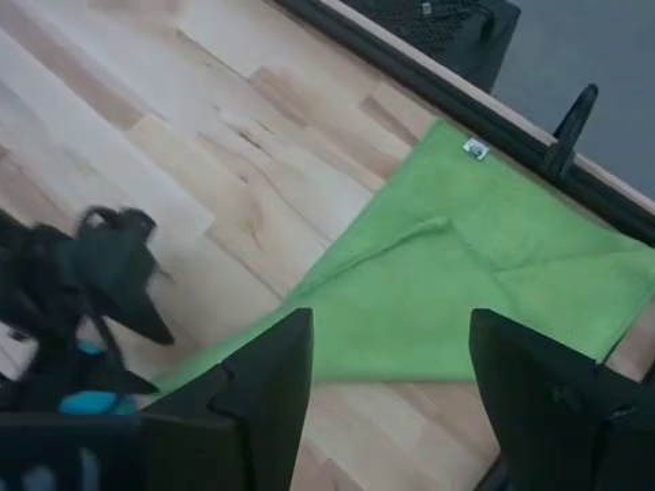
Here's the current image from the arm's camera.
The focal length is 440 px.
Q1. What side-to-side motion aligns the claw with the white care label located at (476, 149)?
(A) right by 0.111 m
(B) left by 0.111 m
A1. (A)

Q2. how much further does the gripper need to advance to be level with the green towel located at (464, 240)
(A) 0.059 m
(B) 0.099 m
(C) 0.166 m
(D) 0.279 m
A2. (D)

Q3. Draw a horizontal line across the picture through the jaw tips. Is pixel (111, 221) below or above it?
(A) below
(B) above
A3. (B)

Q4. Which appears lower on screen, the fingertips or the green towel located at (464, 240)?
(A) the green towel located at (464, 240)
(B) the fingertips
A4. (B)

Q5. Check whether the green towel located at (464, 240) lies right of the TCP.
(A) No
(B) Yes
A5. (B)

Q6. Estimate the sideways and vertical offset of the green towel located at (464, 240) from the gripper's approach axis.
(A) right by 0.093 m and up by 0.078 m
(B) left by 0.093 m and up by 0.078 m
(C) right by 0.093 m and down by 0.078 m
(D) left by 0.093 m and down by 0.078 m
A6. (C)

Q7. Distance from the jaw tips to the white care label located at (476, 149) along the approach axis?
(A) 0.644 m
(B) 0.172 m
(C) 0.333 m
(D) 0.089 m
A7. (C)

